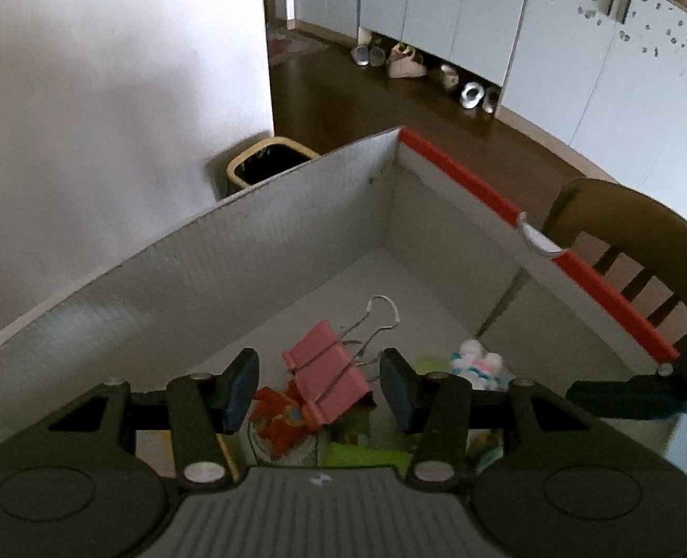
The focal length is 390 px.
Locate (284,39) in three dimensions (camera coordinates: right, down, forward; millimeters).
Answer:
(-360, -1542, 2168)

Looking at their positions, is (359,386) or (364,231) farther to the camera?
(364,231)

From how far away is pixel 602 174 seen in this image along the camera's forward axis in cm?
145.6

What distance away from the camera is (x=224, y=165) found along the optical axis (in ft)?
3.548

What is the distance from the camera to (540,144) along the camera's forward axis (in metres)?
1.640

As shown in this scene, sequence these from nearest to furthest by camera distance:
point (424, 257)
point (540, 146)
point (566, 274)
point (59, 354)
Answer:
point (59, 354) → point (566, 274) → point (424, 257) → point (540, 146)

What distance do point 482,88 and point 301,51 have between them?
110.3cm

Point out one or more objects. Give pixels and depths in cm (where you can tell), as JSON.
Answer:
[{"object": "pink binder clip", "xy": [326, 380], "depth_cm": 18.7}, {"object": "red toy", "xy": [279, 417], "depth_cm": 18.5}, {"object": "wooden chair", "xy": [638, 249], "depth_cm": 34.2}, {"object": "open white box", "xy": [197, 276], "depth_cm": 17.7}, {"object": "dark bin", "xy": [271, 163]}]

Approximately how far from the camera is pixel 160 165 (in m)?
0.914

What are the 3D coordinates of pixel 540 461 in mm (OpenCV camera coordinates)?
(34, 32, 56)

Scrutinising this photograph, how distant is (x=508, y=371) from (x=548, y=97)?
5.540ft

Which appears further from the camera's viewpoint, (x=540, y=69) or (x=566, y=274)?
(x=540, y=69)

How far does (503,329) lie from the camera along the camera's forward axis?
0.224m

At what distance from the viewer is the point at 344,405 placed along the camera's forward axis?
176 mm

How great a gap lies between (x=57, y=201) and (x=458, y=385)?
0.973m

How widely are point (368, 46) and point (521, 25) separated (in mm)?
975

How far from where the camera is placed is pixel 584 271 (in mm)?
157

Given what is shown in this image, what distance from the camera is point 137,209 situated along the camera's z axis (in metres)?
0.945
